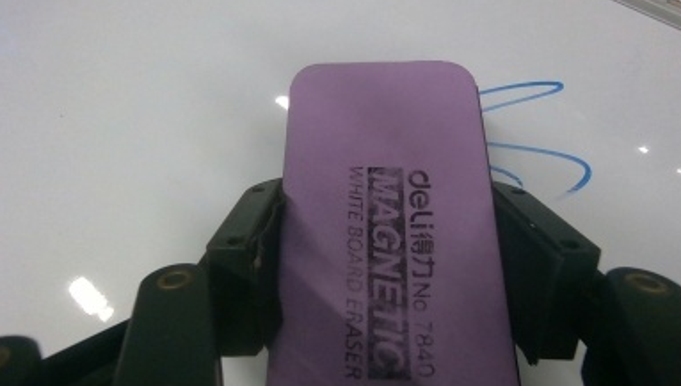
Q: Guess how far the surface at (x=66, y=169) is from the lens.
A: 13.2 cm
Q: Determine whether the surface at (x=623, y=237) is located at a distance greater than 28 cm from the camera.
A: no
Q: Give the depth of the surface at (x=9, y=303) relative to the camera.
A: 11.7 cm
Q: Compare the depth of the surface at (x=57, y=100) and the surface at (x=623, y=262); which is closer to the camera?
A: the surface at (x=623, y=262)
